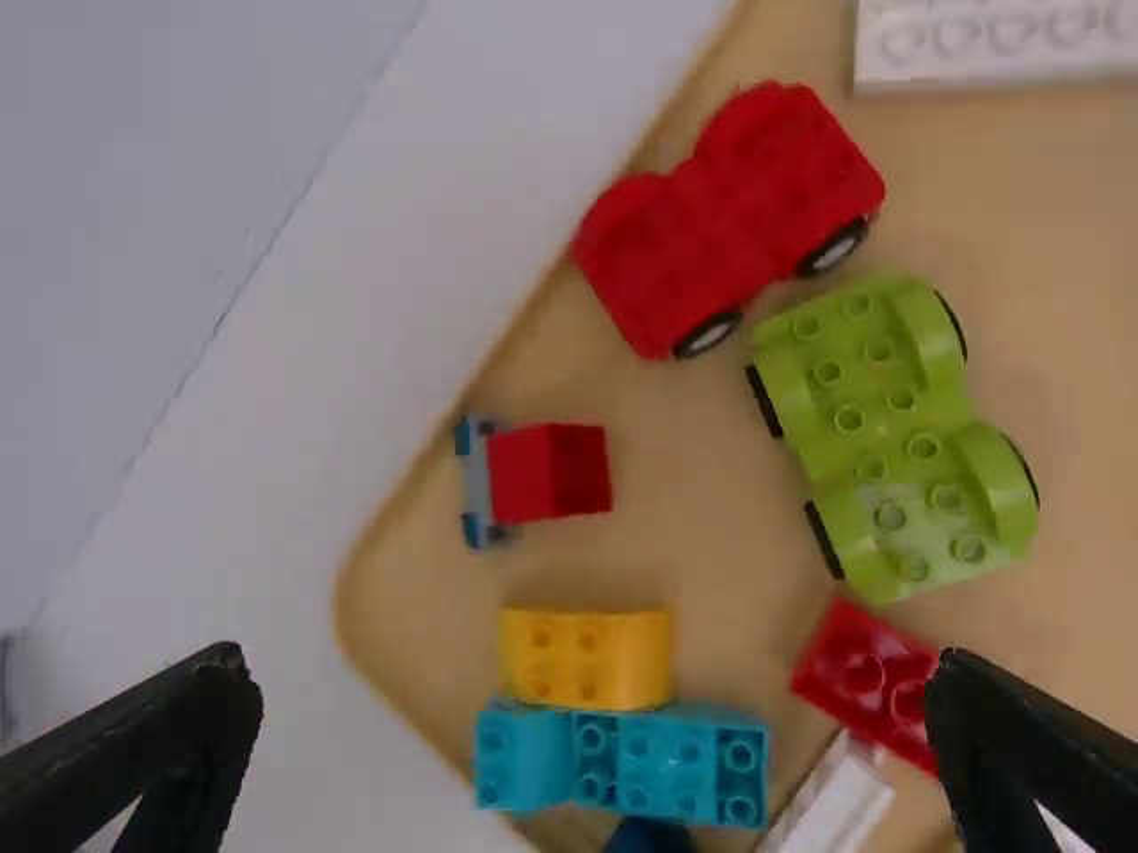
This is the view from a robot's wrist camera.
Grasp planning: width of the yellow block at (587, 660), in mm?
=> 33 mm.
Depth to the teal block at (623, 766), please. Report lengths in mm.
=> 234 mm.
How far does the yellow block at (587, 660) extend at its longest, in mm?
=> 63 mm.
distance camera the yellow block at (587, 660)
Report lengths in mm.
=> 239 mm.
